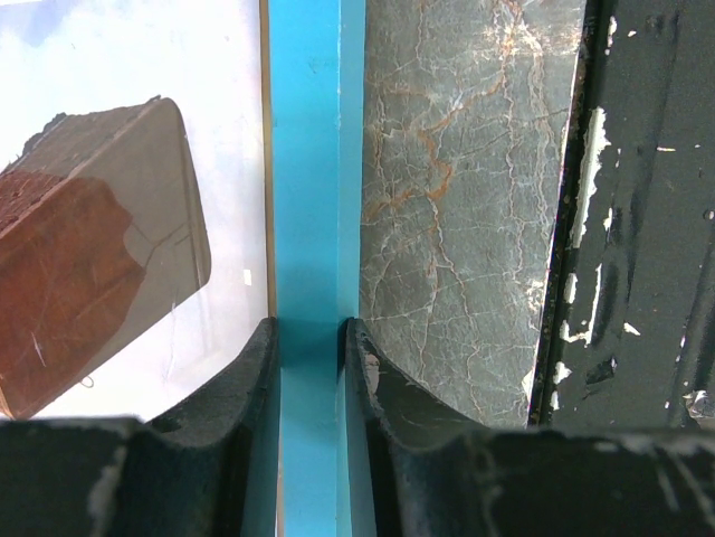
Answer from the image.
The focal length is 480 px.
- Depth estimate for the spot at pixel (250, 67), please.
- Approximately 18 cm.
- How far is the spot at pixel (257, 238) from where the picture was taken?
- Approximately 20 cm.
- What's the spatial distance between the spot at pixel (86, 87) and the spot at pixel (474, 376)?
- Approximately 20 cm.
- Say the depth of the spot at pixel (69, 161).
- Approximately 20 cm.
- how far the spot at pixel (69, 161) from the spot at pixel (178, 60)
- Approximately 7 cm.
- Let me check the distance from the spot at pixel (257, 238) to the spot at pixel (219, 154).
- Approximately 4 cm.
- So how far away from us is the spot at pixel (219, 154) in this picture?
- Approximately 19 cm.
